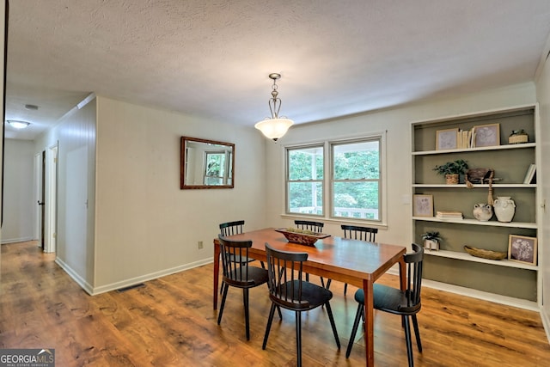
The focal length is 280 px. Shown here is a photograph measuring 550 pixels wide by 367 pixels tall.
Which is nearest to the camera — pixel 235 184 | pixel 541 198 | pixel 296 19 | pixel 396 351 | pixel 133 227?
pixel 296 19

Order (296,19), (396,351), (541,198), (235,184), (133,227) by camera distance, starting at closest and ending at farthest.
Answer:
(296,19) < (396,351) < (541,198) < (133,227) < (235,184)

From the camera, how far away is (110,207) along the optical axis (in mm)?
3400

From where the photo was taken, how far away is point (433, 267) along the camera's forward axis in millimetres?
3547

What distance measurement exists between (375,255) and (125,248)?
3041mm

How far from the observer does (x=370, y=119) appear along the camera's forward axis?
4.10 m

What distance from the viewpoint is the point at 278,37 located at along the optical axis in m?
2.05

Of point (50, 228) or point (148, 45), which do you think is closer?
point (148, 45)

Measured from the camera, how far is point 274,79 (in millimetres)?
2832

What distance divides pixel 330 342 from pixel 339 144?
3022 mm

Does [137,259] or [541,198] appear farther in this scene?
[137,259]

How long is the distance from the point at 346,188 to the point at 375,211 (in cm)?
59

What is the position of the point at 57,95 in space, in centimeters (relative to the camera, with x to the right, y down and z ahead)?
(-261, -105, 330)

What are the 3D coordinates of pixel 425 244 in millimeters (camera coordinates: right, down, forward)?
(1931, 781, 3525)

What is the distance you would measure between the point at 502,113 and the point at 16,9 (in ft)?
14.4

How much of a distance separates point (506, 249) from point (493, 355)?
4.88 ft

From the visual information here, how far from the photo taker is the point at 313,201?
15.9ft

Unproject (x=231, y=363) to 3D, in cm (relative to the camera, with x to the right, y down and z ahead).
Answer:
(-32, 133, 203)

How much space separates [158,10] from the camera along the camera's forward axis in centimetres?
175

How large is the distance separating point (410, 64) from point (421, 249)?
1.66 m

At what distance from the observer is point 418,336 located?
215cm

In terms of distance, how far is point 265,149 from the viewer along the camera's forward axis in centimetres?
550
